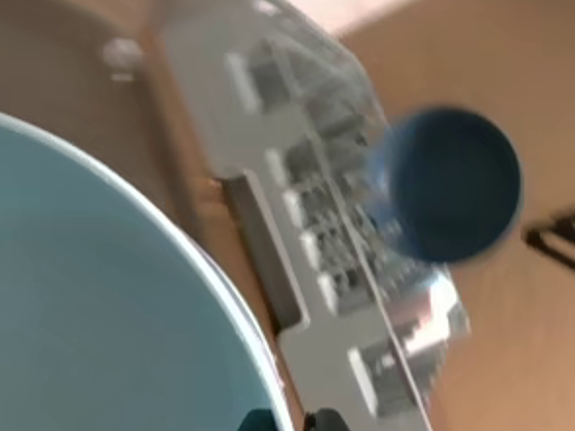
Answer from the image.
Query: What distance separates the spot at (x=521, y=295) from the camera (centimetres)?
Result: Close to 103.7 centimetres.
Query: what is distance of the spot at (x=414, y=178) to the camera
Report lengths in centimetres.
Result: Approximately 81.7 centimetres.
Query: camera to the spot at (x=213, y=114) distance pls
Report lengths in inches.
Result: 22.9 inches, roughly.
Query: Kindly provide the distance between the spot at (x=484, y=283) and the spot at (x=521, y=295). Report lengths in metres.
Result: I'd say 0.061 metres.
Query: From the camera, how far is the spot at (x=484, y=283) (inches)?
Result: 41.6 inches or so.
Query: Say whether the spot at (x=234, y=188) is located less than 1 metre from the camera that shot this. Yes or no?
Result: Yes
